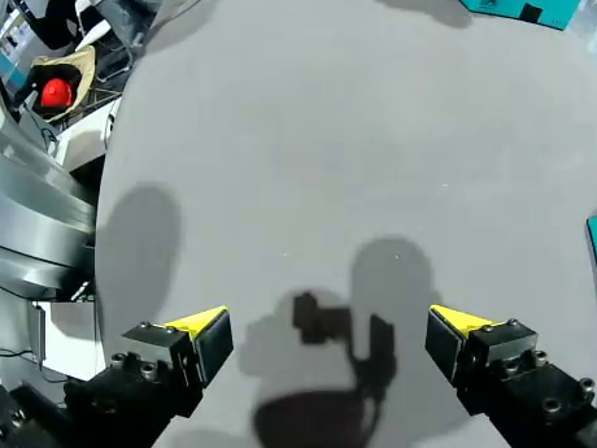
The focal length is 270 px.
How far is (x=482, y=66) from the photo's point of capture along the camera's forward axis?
270 millimetres

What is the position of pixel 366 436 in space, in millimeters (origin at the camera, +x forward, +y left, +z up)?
(191, -55, -196)

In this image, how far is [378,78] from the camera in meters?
0.285

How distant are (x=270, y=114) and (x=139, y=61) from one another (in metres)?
0.331

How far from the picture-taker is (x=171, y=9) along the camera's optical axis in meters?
0.428

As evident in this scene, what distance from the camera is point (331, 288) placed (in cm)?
23.4

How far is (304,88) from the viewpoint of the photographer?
29.6 cm

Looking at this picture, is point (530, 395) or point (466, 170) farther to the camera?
point (466, 170)

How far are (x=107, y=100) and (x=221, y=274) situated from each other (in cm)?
183.5

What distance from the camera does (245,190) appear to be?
0.893ft

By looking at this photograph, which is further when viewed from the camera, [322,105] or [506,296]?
[322,105]

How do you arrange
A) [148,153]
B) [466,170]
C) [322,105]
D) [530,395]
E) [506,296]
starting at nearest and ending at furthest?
[530,395]
[506,296]
[466,170]
[322,105]
[148,153]

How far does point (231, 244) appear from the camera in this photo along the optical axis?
0.259 metres

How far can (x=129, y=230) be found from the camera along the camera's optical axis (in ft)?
0.936

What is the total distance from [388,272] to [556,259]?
197mm

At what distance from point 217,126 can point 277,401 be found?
29.8cm

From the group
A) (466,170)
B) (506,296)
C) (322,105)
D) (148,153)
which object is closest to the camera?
(506,296)

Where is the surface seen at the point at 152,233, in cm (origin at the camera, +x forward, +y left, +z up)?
(27.8, 16.4, -1.1)

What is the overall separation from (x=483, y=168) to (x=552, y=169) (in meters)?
0.110

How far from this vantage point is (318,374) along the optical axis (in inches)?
8.47

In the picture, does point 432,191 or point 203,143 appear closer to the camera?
point 432,191

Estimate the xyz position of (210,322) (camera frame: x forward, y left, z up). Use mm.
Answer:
(99, 35, -38)

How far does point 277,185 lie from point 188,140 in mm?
132
